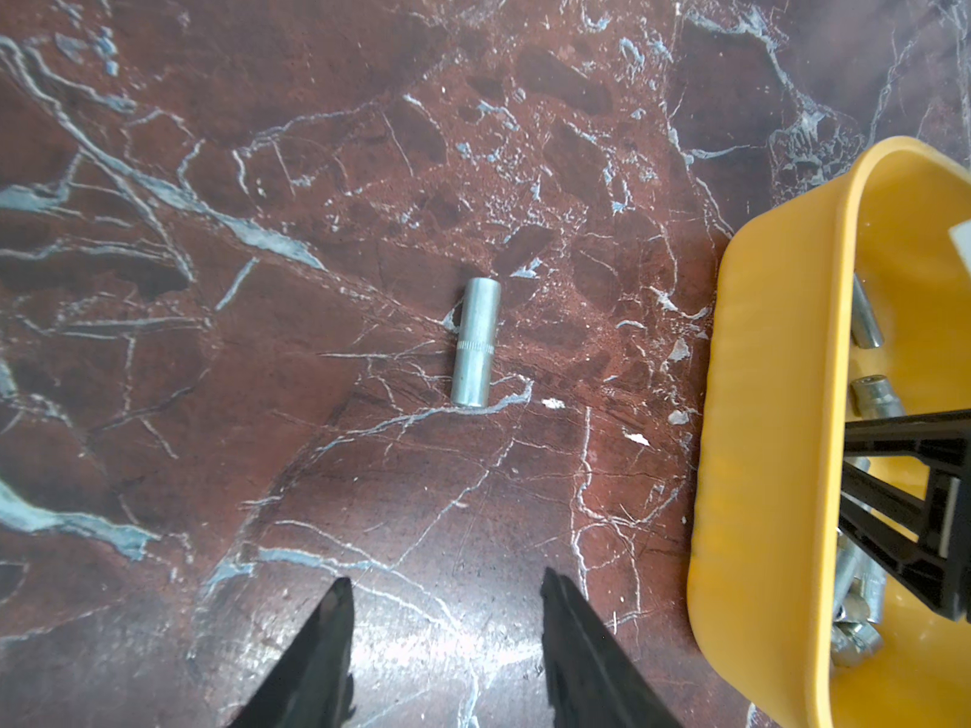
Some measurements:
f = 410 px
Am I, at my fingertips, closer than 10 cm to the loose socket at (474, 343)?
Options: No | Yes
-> Yes
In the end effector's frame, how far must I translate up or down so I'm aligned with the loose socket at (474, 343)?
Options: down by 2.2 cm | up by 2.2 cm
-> up by 2.2 cm
